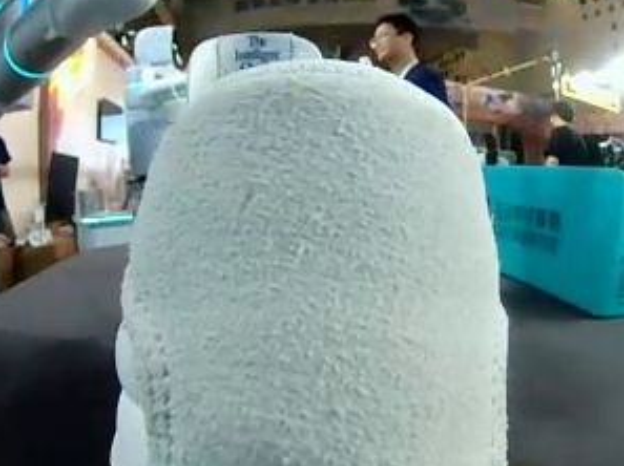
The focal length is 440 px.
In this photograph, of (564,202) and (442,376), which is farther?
(564,202)

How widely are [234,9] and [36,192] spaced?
4163 mm

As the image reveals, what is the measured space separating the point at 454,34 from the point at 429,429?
23.874ft

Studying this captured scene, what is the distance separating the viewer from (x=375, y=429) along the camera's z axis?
50 millimetres

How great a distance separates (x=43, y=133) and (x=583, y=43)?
6689mm

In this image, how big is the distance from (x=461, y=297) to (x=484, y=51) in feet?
23.230

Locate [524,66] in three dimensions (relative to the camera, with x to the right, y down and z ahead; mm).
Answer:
(3020, -2579, 5643)

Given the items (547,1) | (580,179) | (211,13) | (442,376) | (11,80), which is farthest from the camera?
(211,13)

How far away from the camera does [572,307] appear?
1.267 feet

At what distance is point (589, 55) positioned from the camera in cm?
488.4

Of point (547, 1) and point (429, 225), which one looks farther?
point (547, 1)

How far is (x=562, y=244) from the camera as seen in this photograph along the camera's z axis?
41.3 centimetres

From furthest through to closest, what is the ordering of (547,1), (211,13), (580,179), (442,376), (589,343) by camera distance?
(211,13), (547,1), (580,179), (589,343), (442,376)

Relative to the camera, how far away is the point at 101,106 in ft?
16.852

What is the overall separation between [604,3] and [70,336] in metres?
6.822

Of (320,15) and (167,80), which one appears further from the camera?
(320,15)

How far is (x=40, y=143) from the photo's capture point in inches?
153.72

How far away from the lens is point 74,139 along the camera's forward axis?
14.828 ft

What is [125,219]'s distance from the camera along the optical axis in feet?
4.337

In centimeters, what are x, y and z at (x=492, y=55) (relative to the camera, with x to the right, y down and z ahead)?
(265.8, -280.2, 595.3)

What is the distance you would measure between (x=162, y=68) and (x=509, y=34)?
18.817 ft

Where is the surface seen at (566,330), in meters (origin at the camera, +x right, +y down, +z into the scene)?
(0.214, 0.073, 0.321)

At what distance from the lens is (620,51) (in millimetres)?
4498
